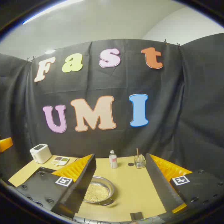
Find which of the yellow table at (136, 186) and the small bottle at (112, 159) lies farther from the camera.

the small bottle

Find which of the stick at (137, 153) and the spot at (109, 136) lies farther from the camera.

the spot at (109, 136)

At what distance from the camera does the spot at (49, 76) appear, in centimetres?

78.0 centimetres

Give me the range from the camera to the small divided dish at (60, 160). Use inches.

30.8 inches

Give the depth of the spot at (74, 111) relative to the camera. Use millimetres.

814 millimetres

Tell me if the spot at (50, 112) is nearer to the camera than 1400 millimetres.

yes

